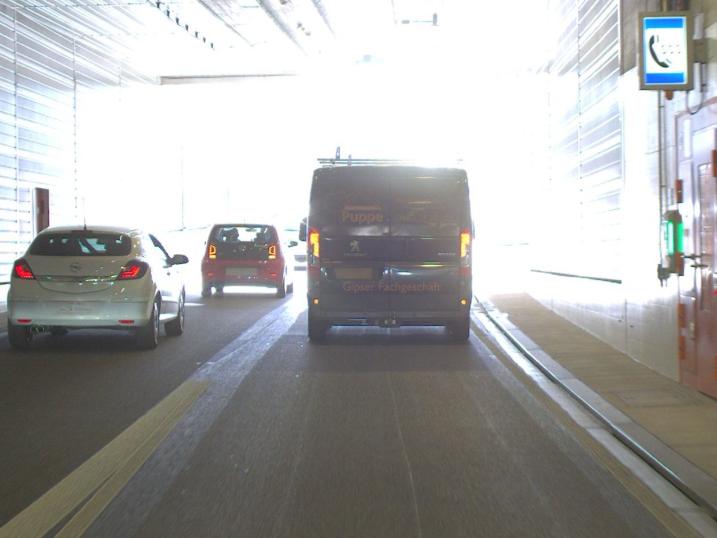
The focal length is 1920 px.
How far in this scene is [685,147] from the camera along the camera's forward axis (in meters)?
17.7

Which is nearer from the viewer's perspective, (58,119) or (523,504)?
(523,504)

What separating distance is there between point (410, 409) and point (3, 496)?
17.3 feet

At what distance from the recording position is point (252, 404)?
15652 mm

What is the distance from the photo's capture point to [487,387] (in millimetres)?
17021

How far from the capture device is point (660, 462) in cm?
1214

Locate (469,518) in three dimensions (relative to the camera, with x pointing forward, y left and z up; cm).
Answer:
(983, -57, -126)

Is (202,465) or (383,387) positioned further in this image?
(383,387)

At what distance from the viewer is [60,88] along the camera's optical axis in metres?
33.1

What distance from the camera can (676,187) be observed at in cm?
1794

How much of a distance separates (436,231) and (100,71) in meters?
15.9

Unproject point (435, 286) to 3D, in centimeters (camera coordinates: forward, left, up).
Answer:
(2262, -90, -21)

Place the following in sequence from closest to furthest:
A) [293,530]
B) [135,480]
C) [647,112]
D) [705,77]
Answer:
1. [293,530]
2. [135,480]
3. [705,77]
4. [647,112]

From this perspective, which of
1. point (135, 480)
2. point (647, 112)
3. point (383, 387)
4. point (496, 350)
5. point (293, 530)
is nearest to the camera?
point (293, 530)

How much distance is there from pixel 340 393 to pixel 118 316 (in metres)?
4.96

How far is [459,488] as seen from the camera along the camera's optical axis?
10.8 meters

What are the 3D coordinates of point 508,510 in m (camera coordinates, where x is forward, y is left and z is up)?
(10.13, -0.79, -1.26)

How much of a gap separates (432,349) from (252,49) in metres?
19.2

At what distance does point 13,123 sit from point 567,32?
343 inches

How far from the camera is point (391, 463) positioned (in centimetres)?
1200

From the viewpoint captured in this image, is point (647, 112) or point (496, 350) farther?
point (496, 350)

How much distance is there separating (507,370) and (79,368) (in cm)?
425

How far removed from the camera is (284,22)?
3360 cm
